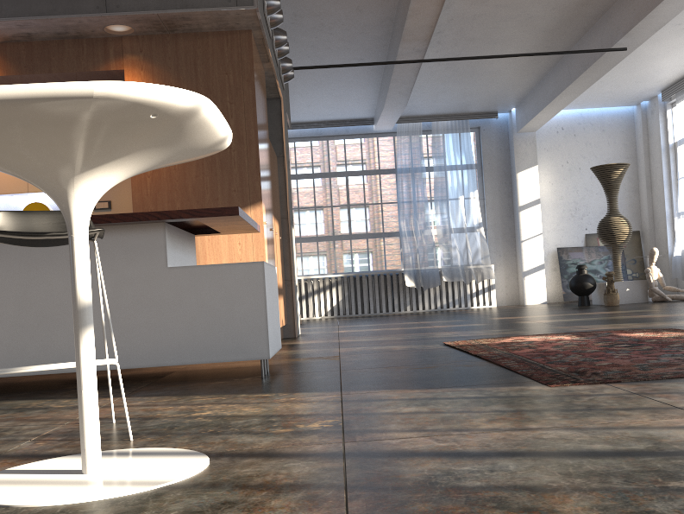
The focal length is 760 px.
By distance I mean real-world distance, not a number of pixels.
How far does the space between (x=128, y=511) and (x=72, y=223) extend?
0.81 metres

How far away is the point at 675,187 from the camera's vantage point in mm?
14814

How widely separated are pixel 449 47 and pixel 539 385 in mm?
8869

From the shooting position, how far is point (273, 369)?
4.83 m

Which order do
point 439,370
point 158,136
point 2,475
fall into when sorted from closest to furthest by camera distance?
point 158,136, point 2,475, point 439,370

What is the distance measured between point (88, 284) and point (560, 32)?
1013 cm

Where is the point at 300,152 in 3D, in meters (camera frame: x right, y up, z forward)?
(-0.85, 2.14, 15.83)

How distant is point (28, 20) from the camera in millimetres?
6055

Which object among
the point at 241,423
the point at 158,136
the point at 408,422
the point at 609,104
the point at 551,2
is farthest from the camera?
the point at 609,104

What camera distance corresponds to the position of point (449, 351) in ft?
17.4

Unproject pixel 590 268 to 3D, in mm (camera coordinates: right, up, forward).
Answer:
(5115, -231, 15571)

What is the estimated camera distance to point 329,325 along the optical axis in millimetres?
11514

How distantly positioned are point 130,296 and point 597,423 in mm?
2828

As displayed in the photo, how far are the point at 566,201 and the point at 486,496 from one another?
1502 centimetres

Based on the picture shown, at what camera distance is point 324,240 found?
15.7 m

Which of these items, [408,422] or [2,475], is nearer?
[2,475]

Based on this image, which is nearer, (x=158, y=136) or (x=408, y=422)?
(x=158, y=136)

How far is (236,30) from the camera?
21.4 ft

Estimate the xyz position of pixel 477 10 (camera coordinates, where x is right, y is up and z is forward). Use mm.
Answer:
(1738, 3154, 9872)

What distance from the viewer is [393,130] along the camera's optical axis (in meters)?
15.9

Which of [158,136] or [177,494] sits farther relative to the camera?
[158,136]

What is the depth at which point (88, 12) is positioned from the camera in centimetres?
603

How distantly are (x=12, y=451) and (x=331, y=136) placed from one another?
45.0ft
